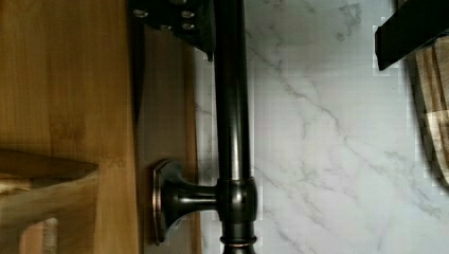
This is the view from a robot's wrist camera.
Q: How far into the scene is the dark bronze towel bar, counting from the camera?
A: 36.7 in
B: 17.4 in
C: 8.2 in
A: C: 8.2 in
